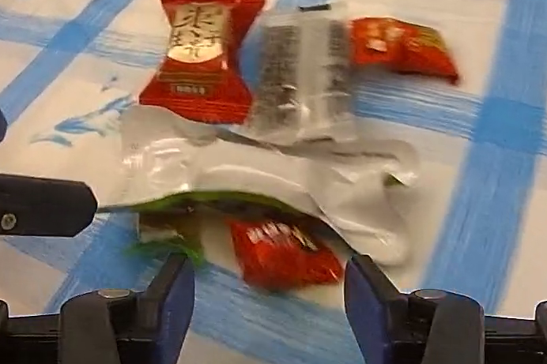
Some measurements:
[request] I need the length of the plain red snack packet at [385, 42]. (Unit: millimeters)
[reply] Best guess, 44 millimeters.
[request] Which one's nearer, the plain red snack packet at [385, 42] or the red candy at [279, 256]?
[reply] It looks like the red candy is nearer.
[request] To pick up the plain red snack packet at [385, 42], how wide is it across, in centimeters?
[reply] Best guess: 2.2 centimeters.
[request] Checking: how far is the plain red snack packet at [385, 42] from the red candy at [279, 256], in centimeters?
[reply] It comes to 11.1 centimeters.
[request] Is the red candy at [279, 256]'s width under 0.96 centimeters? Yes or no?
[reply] No.
